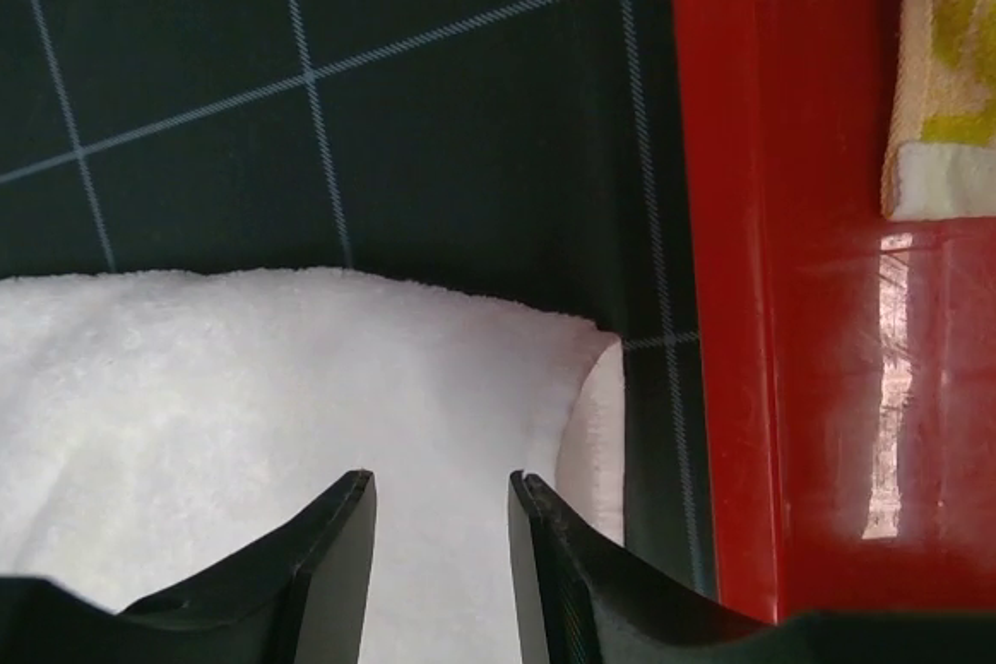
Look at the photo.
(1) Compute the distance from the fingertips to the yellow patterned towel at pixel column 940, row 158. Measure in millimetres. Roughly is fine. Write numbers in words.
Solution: One hundred forty-eight millimetres.
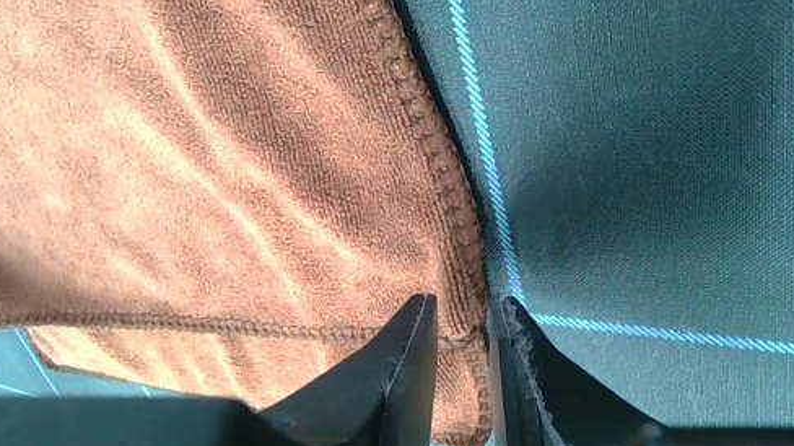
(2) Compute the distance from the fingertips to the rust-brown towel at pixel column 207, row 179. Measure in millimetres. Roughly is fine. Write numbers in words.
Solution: Ninety-five millimetres.
